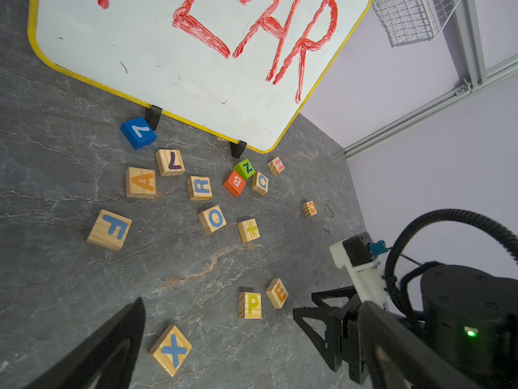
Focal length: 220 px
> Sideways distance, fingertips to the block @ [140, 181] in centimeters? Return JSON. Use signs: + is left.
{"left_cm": 12.3}
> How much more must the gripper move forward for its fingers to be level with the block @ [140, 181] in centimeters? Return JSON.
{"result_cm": 17.3}
